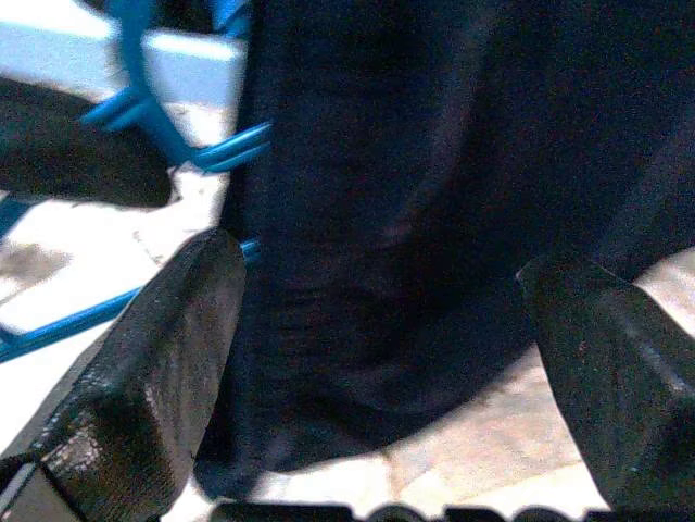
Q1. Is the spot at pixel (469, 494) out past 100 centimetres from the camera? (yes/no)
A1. No.

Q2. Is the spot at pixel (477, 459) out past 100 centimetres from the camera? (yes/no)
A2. No.

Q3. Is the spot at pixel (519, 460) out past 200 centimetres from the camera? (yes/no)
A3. No.

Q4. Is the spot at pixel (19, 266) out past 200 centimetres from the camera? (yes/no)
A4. No.

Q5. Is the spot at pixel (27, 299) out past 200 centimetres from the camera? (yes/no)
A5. No.

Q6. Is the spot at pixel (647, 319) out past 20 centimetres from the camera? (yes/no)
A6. No.

